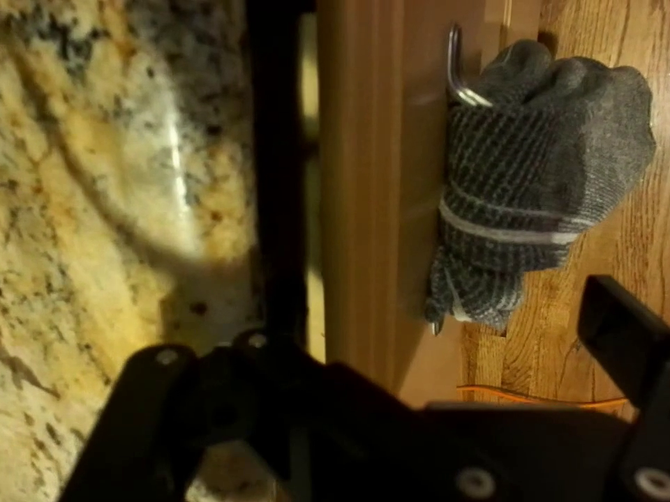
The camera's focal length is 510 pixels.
Verify: the surface at (340, 276) has smaller depth from the camera than the surface at (626, 154). Yes or no? Yes.
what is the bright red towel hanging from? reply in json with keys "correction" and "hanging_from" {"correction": "the towel is dark grey, not bright red", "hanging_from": "a metal handle"}
Hey, which is nearer the camera, the surface at (117, 216) or the dark grey towel at (534, 153)? surface at (117, 216)
Give me the range from the camera to the surface at (339, 344). Measure in inches. 6.1
distance camera the surface at (412, 316)
Measure in inches. 7.7
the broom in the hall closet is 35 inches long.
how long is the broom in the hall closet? the broom is 35 inches long.
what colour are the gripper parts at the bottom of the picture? mostly black
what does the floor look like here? it's a brown wood floor with visible grain.
